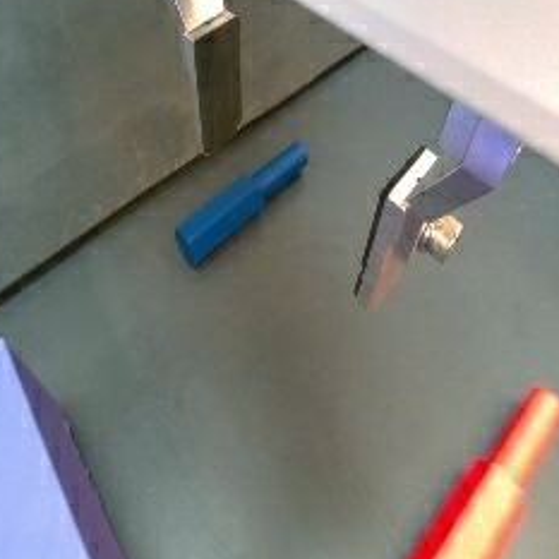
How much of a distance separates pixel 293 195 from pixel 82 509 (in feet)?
0.615

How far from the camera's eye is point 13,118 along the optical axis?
0.683ft

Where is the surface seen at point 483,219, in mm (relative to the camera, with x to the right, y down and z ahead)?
(139, -31, 260)

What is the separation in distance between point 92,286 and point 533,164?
320 millimetres

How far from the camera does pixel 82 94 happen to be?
22.6cm

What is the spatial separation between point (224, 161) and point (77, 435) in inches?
6.55

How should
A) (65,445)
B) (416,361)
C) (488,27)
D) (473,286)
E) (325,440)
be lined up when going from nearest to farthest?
(488,27)
(65,445)
(325,440)
(416,361)
(473,286)

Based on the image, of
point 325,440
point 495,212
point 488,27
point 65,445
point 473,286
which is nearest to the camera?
point 488,27

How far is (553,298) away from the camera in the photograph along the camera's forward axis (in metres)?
0.233

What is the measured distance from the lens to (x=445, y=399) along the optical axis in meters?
0.201

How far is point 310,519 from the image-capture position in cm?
17.3

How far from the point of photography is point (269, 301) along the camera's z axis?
22.5 centimetres

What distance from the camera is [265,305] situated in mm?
223

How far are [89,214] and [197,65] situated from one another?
0.154m

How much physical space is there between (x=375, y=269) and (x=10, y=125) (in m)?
0.214

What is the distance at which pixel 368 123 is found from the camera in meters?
0.302

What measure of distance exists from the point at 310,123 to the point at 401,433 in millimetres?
189

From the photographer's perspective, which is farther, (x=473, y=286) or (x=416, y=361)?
(x=473, y=286)

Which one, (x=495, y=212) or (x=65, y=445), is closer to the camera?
(x=65, y=445)

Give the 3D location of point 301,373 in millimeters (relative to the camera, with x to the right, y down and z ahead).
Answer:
(12, 38, 205)

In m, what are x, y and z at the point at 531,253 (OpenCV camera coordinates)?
(0.163, -0.013, 0.248)

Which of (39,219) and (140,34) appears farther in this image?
(140,34)

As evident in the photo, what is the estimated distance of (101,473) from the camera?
17.7cm
